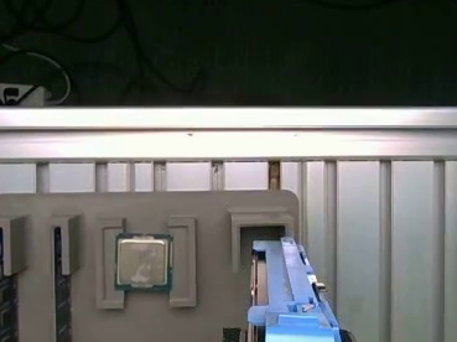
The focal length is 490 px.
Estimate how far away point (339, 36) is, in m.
1.199
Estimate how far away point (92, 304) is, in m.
0.326
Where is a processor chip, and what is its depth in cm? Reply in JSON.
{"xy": [143, 254], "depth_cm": 31.7}
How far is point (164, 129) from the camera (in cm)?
34.0
